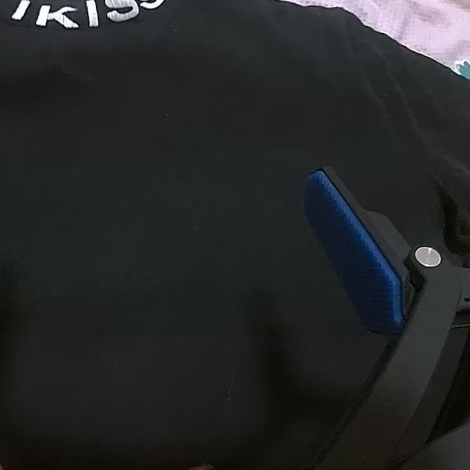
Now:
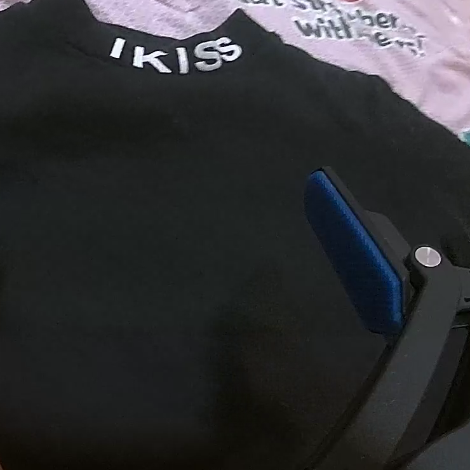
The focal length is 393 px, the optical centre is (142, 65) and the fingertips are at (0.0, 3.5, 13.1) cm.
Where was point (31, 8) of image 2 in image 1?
out of view
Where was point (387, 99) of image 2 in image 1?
[355, 32]
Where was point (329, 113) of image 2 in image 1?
[281, 52]
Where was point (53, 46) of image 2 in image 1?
out of view
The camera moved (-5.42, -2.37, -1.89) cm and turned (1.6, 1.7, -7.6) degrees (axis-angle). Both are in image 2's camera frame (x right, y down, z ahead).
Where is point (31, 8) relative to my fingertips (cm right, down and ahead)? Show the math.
Match in image 1: out of view, so can't triangulate
Estimated depth ≈ 21.5 cm
Right of the camera ≈ -6.3 cm
Down from the camera ≈ -3.2 cm
Offset = (right, down, depth) - fingertips = (-6.3, -3.2, 21.5) - (0.0, 3.5, 13.1) = (-6.3, -6.7, 8.4) cm
Between the fingers? no
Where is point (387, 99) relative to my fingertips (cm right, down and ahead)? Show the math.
Match in image 1: (355, 32)
Lens distortion: too large to triangulate
Estimated depth ≈ 26.2 cm
Right of the camera ≈ 19.1 cm
Down from the camera ≈ 2.6 cm
Offset = (right, down, depth) - fingertips = (19.1, 2.6, 26.2) - (0.0, 3.5, 13.1) = (19.1, -0.9, 13.1) cm
Between the fingers? no
